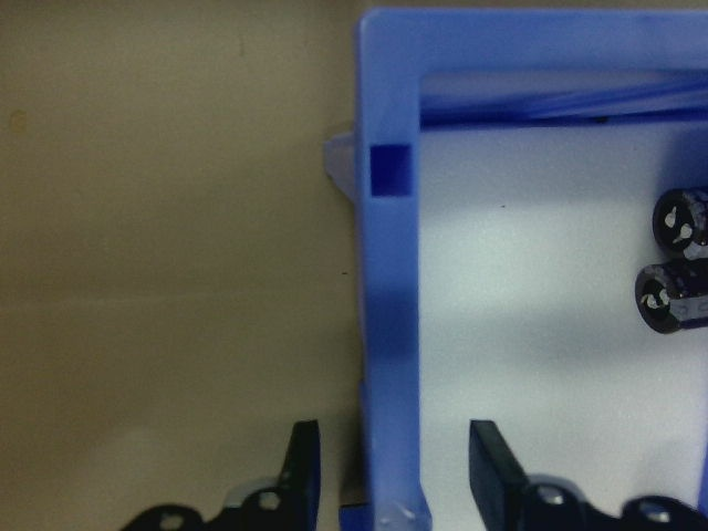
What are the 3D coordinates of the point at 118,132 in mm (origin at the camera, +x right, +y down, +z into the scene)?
(-90, -50, 191)

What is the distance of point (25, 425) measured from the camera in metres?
0.209

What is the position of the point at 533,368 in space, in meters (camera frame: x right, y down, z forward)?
(0.084, 0.050, 0.245)

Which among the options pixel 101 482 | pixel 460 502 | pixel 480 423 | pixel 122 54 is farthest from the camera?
pixel 460 502

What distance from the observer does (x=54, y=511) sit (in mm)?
217

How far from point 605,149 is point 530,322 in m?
0.084

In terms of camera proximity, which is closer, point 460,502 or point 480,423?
point 480,423

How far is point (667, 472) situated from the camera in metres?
0.268

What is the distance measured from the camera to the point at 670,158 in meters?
0.231

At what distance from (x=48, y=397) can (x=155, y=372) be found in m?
0.044

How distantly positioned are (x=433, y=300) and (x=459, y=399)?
0.053m

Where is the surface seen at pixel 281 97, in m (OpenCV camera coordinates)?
(-0.030, -0.064, 0.196)

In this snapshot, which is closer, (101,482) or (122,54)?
(122,54)

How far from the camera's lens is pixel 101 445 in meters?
0.214

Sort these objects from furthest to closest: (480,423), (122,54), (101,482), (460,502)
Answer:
1. (460,502)
2. (101,482)
3. (122,54)
4. (480,423)

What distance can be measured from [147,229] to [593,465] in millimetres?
241

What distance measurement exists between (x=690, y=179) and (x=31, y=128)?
27.8 centimetres

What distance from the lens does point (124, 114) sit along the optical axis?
0.190 meters

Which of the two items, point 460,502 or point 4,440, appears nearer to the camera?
point 4,440

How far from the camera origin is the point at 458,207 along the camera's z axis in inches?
8.73

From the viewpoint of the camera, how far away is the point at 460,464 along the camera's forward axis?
9.89 inches

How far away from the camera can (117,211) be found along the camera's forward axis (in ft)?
0.645

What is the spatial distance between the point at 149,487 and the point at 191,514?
0.442ft
